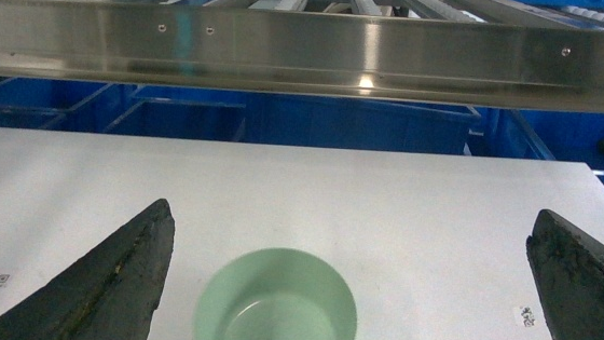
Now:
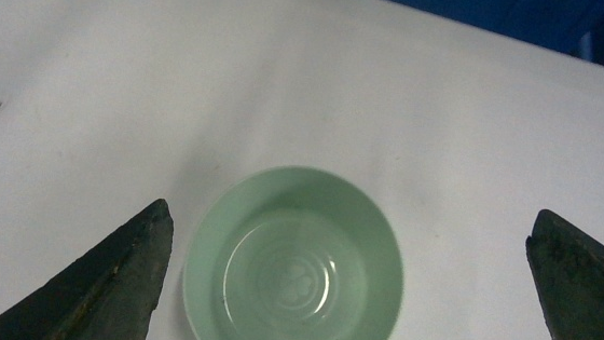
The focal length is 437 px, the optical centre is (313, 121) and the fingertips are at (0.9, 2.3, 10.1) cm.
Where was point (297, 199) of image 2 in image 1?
[267, 283]
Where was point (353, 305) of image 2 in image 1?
out of view
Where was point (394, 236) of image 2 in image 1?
[346, 286]
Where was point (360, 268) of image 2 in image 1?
[326, 322]
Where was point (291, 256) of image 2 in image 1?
[271, 328]
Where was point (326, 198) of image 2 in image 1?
[289, 274]
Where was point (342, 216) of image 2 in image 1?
[304, 286]
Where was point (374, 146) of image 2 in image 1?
[318, 238]
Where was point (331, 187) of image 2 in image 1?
[292, 262]
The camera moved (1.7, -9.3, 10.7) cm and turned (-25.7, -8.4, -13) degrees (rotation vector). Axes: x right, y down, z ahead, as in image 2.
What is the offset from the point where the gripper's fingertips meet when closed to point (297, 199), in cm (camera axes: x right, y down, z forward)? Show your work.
Same point in image 1: (267, 283)
Lens distortion: small
With the camera's turn undone = (267, 283) rotated by (25.7, 8.4, 13) degrees = (321, 75)
Parallax in y = 75 − 199 = -124 px
Pixels from centre = 75 − 121 = -46 px
Depth = (focal length × move down − pixels from centre × move ahead) ÷ parallax = (437 × (-9.3) − (-46) × 10.7) ÷ (-124) = (-4064.1 − (-492.2)) ÷ (-124) = -3571.9 ÷ (-124) = 28.8 cm
Right of the camera = (x − centre x) × depth ÷ focal length = (297 − 313) × 28.8 ÷ 437 = -1.1 cm
Down from the camera = (y − centre y) × depth ÷ focal length = (199 − 121) × 28.8 ÷ 437 = 5.1 cm
From the fingertips = (right, down, depth) − fingertips = (-1.1, 5.1, 28.8) − (0.9, 2.3, 10.1) = (-2.0, 2.8, 18.7) cm
Would the fingertips close on that exact spot? no
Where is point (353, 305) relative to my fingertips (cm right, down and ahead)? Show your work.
Same point in image 1: out of view, so can't triangulate
Estimated depth ≈ 26.8 cm
Right of the camera = (x − centre x) × depth ÷ focal length = (353 − 313) × 26.8 ÷ 437 = 2.5 cm
Down from the camera = (y − centre y) × depth ÷ focal length = (305 − 121) × 26.8 ÷ 437 = 11.3 cm
From the fingertips = (right, down, depth) − fingertips = (2.5, 11.3, 26.8) − (0.9, 2.3, 10.1) = (1.6, 9.0, 16.7) cm
Would the fingertips close on that exact spot? no
